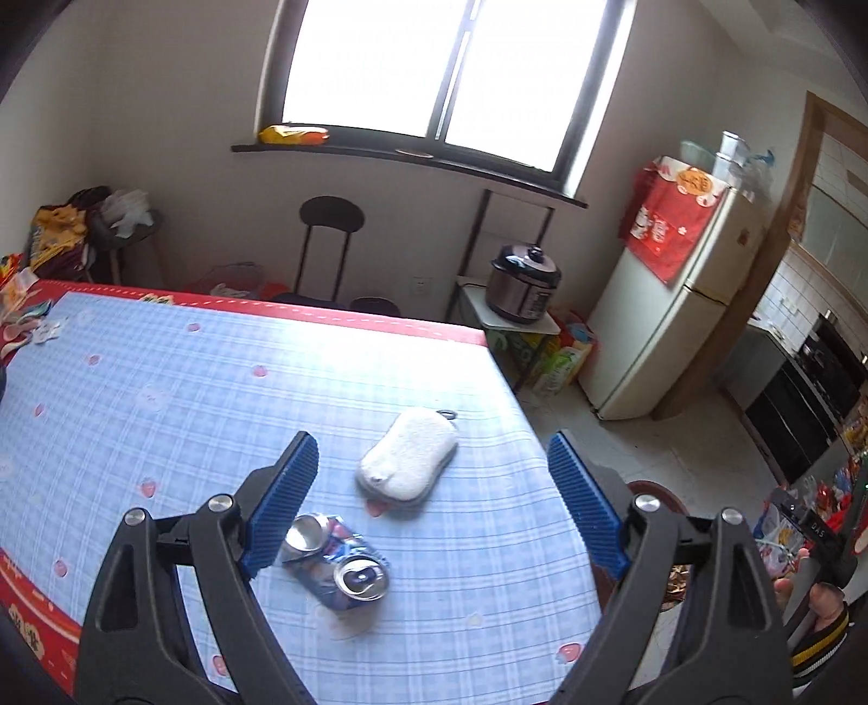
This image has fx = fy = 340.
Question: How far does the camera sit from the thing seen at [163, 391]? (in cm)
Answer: 38.1

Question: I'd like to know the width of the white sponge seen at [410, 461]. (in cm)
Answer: 8.9

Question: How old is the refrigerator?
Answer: The photo can't show how old the refrigerator is.

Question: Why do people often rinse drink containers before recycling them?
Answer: To remove sticky residue and avoid smells.

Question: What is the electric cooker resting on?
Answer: The electric cooker is resting on a chair by the wall.

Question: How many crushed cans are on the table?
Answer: One crushed can.

